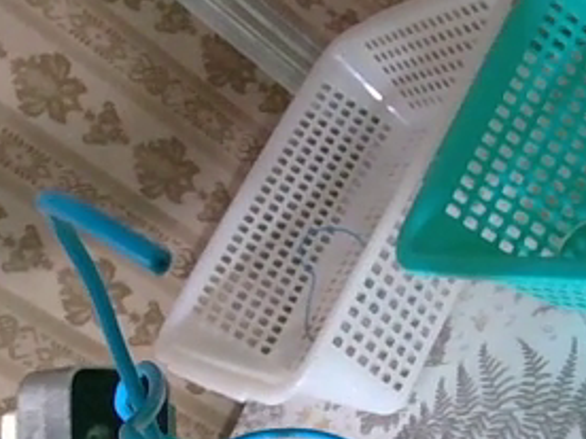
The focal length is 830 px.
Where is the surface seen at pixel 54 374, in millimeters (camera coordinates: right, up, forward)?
(-68, -44, 236)

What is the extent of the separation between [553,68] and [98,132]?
17.07 inches

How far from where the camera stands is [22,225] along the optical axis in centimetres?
74.2

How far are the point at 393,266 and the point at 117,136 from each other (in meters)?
0.367

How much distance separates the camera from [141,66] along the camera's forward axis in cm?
81.8

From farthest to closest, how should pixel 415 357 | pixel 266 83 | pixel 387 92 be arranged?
pixel 266 83 > pixel 387 92 > pixel 415 357

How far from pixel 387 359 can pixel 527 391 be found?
94 millimetres

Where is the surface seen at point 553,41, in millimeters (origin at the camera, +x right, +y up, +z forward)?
(167, 114, 535)

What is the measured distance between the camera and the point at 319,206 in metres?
0.769

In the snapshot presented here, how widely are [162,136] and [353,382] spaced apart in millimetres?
388

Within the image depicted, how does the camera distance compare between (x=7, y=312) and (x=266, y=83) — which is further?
(x=266, y=83)

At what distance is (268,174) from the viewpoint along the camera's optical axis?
2.473 ft

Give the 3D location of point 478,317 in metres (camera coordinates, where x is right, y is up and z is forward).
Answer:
(0.126, -0.067, 0.562)

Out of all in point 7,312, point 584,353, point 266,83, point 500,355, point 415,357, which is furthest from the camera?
point 266,83

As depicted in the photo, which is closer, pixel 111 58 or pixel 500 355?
pixel 500 355

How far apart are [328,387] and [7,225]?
1.201 feet

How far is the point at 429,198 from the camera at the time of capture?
496 millimetres

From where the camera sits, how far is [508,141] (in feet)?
1.695

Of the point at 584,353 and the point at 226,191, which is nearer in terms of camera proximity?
the point at 584,353

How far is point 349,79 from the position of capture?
78.5 centimetres

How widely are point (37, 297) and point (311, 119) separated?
0.296 meters

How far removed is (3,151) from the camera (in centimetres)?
74.1

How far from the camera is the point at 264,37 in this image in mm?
868
